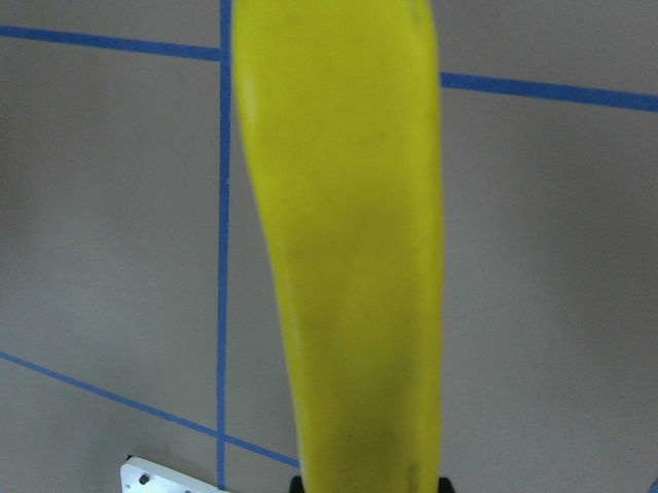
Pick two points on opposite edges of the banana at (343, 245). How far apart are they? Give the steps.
True size ≈ 4.1 cm
Edge pixels: (268, 248), (443, 243)
Size in pixels = sqrt((443 - 268)^2 + (248 - 243)^2) = 175 px
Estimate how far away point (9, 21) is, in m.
0.443
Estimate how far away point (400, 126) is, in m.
0.096
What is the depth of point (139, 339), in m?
0.523
